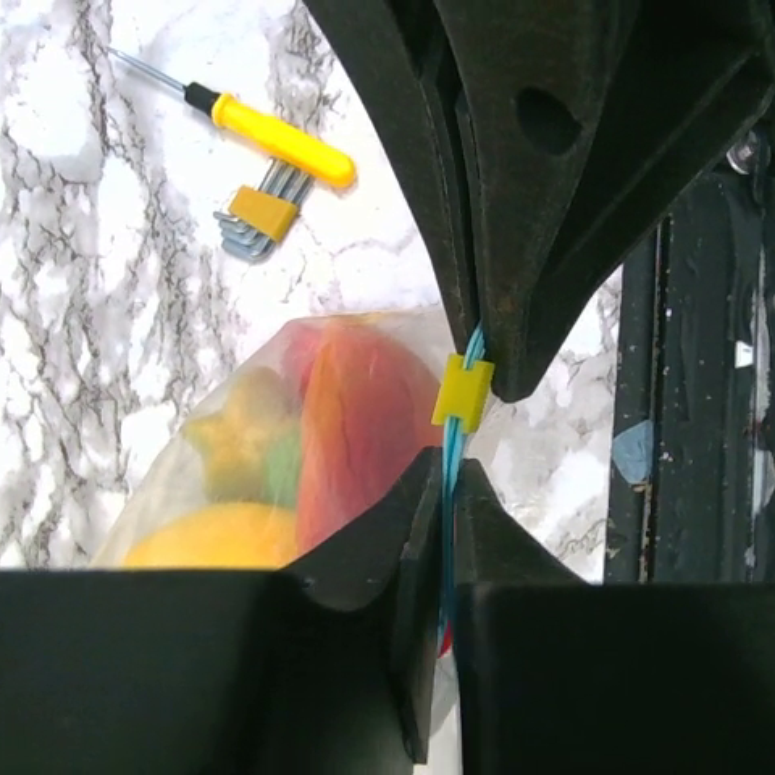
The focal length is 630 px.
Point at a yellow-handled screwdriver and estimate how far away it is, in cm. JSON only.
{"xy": [273, 136], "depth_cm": 34.6}
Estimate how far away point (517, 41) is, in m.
0.061
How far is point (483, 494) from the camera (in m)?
0.115
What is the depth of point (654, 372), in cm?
39.2
